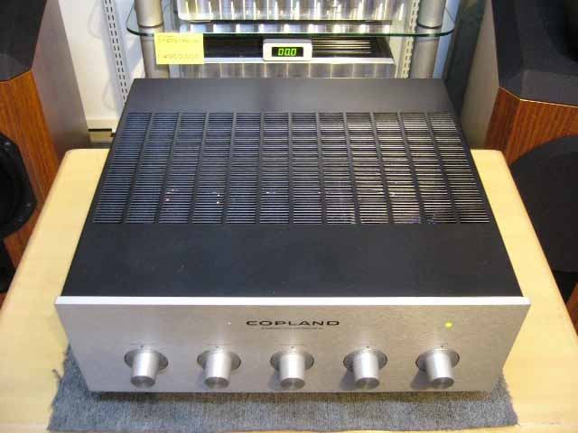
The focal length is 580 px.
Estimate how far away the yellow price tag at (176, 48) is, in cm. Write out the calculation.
Edges: (154, 48), (204, 48)
Actual size ≈ 9.3 cm
Size in the image = 204 − 154 = 50 px
Depth = focal length × actual size / size in the image = 580 × 9.3 / 50 = 107.9 cm
